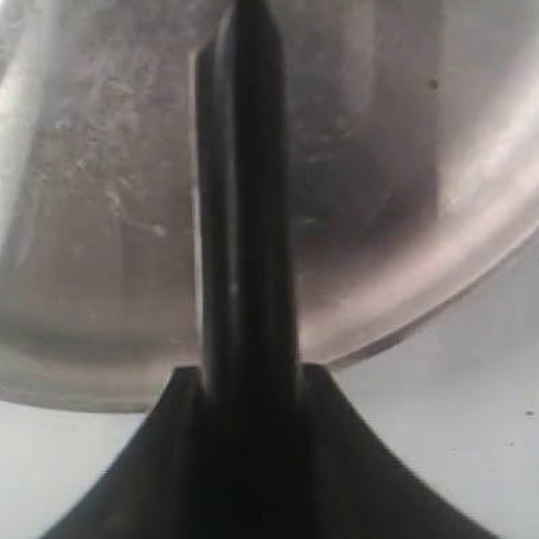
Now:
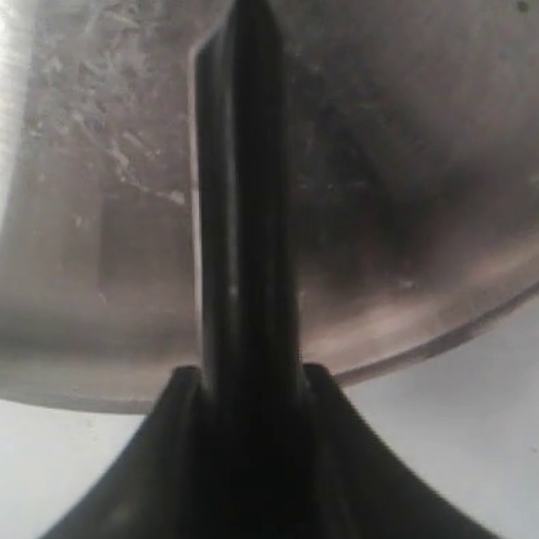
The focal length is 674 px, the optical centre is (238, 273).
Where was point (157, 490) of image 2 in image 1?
on the gripper
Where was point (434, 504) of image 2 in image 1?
on the gripper
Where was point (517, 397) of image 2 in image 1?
[435, 401]
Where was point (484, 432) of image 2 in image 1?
[409, 434]
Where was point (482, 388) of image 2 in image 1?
[405, 394]
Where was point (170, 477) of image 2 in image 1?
on the gripper
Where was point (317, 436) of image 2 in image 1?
on the gripper
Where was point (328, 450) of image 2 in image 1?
on the gripper
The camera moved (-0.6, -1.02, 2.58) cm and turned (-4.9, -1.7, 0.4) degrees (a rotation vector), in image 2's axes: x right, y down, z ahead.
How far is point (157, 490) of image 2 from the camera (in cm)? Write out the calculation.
Match in image 1: it moves with the camera, so can't triangulate
Depth by eye ≈ 8.8 cm
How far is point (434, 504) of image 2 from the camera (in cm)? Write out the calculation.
Match in image 1: it moves with the camera, so can't triangulate
Depth by eye ≈ 8.0 cm
